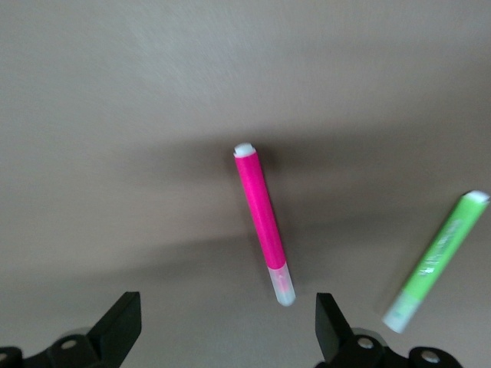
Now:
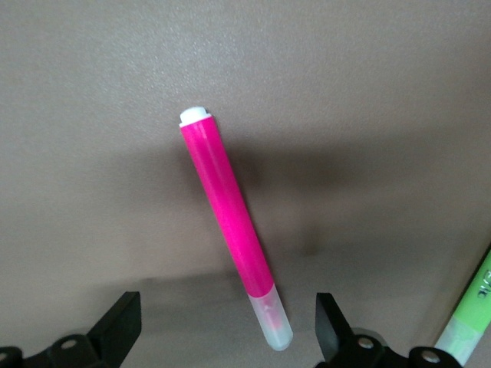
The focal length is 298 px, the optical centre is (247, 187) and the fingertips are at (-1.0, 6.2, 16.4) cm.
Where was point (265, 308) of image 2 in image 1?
[279, 277]
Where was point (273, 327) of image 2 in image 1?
[283, 290]
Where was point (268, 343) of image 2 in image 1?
[279, 301]
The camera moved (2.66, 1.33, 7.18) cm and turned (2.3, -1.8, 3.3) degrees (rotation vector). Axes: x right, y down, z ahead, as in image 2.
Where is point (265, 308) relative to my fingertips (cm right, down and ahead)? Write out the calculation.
Same point in image 1: (279, 277)
Lens distortion: small
Corrected for the turn = (279, 277) rotated by (-2.3, 1.8, -3.3) degrees = (295, 288)
Shift in x = 295 - 265 = 30 px
Pixels from centre = 295 - 247 = 48 px
Depth = (focal length * move right - pixels from centre * move ahead) / shift = (298 * 2.66 - 48 * 7.18) / 30 = (792.68 - 344.64) / 30 = 448.04 / 30 = 14.9 cm
Right of the camera = (x - centre x) * depth / focal length = (265 - 247) * 14.9 / 298 = 0.9 cm
Down from the camera = (y - centre y) * depth / focal length = (308 - 187) * 14.9 / 298 = 6.1 cm
From the fingertips = (right, down, depth) - fingertips = (0.9, 6.1, 14.9) - (-1.0, 6.2, 16.4) = (1.9, -0.1, -1.5) cm
Is that point where the fingertips would close? yes
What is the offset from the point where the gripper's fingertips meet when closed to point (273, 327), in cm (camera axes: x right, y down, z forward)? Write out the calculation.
Same point in image 1: (283, 290)
Lens distortion: small
Corrected for the turn = (283, 290) rotated by (-2.3, 1.8, -3.3) degrees = (299, 302)
Shift in x = 299 - 273 = 26 px
Pixels from centre = 299 - 247 = 52 px
Depth = (focal length * move right - pixels from centre * move ahead) / shift = (298 * 2.66 - 52 * 7.18) / 26 = (792.68 - 373.36) / 26 = 419.32 / 26 = 16.1 cm
Right of the camera = (x - centre x) * depth / focal length = (273 - 247) * 16.1 / 298 = 1.4 cm
Down from the camera = (y - centre y) * depth / focal length = (327 - 187) * 16.1 / 298 = 7.6 cm
From the fingertips = (right, down, depth) - fingertips = (1.4, 7.6, 16.1) - (-1.0, 6.2, 16.4) = (2.4, 1.4, -0.3) cm
Is that point where the fingertips would close? maybe
